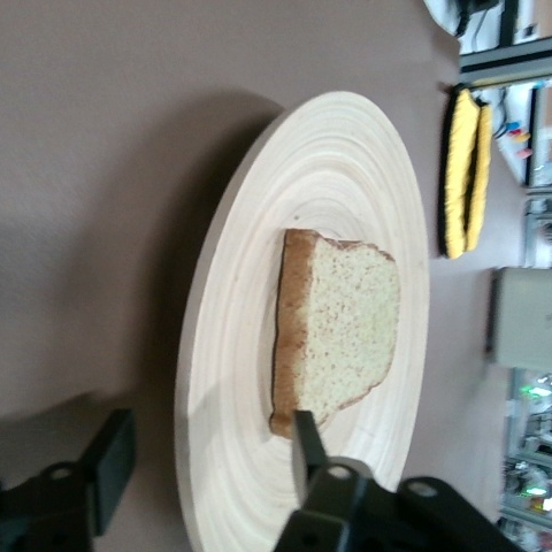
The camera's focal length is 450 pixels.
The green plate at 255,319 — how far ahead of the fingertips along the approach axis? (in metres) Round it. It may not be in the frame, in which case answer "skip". skip
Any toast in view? Yes.
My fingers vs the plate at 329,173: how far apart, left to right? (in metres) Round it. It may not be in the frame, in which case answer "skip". Right: 0.06 metres.
